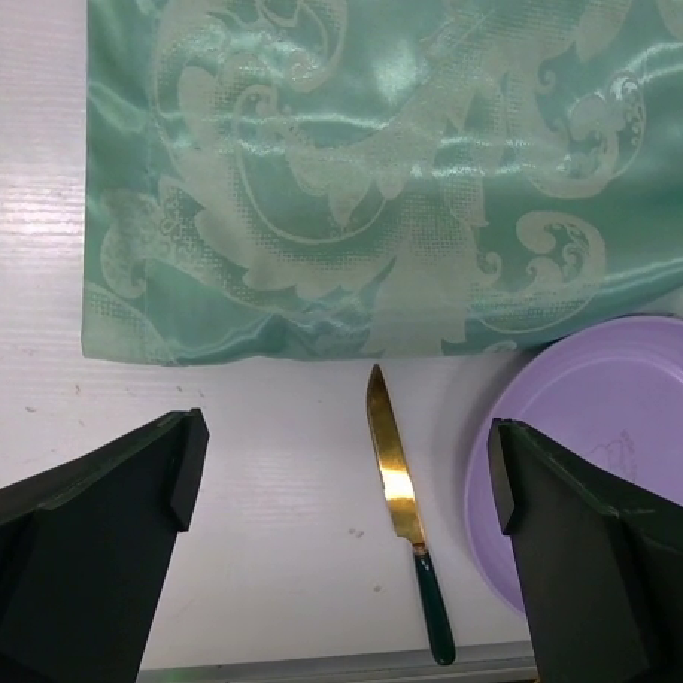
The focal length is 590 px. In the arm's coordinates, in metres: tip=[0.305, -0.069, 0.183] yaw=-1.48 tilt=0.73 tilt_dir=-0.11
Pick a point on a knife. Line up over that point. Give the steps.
Knife: at (403, 507)
Spot straight below the gripper: (302, 345)
Gap right in the image ≈ 0.058 m
Gap up in the image ≈ -0.099 m
Image right, in the arm's axes = (cos(yaw), sin(yaw)) = (cos(-1.48), sin(-1.48)) = (0.091, -0.996)
Image up, in the arm's axes = (-sin(yaw), cos(yaw)) = (0.996, 0.091)
Move = gap right * image right + gap up * image up = 0.058 * (0.091, -0.996) + (-0.099) * (0.996, 0.091) = (-0.093, -0.067) m
Target = tip + move = (0.305, -0.069) + (-0.093, -0.067) = (0.212, -0.136) m
Length of the move = sqrt((-0.093)^2 + (-0.067)^2) = 0.115 m
Lined up already (within 0.02 m)? 0.115 >= 0.02, so no
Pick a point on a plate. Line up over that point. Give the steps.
Plate: at (627, 448)
Spot straight below the gripper: (302, 345)
Gap right in the image ≈ 0.200 m
Gap up in the image ≈ -0.069 m
Image right, in the arm's axes = (cos(yaw), sin(yaw)) = (cos(-1.48), sin(-1.48)) = (0.091, -0.996)
Image up, in the arm's axes = (-sin(yaw), cos(yaw)) = (0.996, 0.091)
Move = gap right * image right + gap up * image up = 0.200 * (0.091, -0.996) + (-0.069) * (0.996, 0.091) = (-0.051, -0.205) m
Target = tip + move = (0.305, -0.069) + (-0.051, -0.205) = (0.254, -0.274) m
Length of the move = sqrt((-0.051)^2 + (-0.205)^2) = 0.211 m
Lined up already (within 0.02 m)? 0.211 >= 0.02, so no
